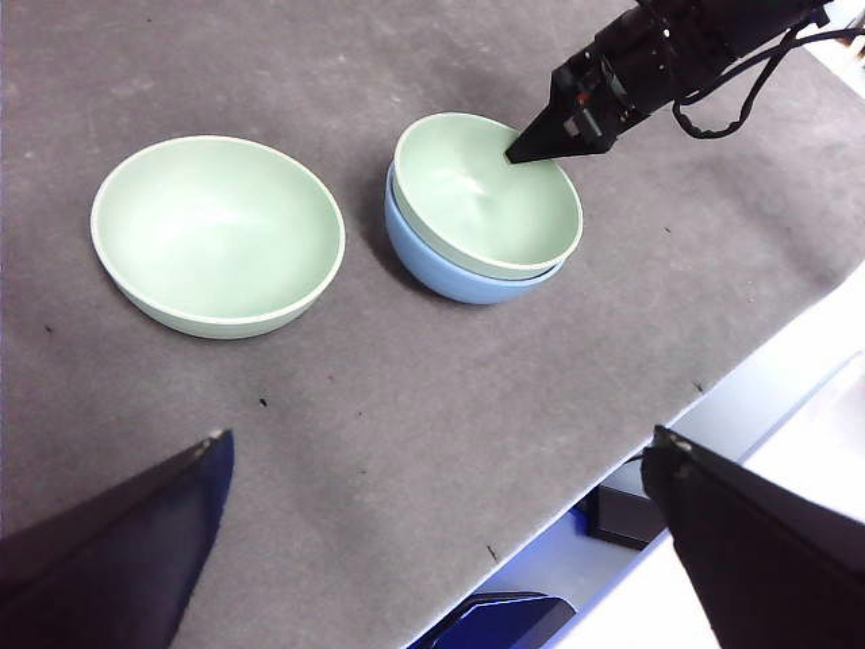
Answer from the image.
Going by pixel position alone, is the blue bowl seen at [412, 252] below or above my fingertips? Above.
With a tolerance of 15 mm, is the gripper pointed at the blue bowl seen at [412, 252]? No.
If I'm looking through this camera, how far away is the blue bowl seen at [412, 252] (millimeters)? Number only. 397
